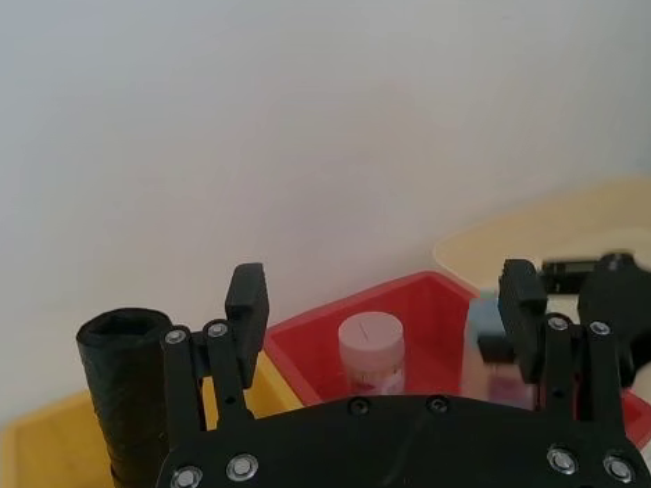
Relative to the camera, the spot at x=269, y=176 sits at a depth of 50.0 cm.
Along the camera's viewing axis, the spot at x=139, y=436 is 31.2 cm out.
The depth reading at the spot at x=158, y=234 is 46.2 cm.
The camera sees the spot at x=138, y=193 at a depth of 44.4 cm.
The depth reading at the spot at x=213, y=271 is 49.6 cm.
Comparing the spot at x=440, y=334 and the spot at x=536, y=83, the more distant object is the spot at x=536, y=83.
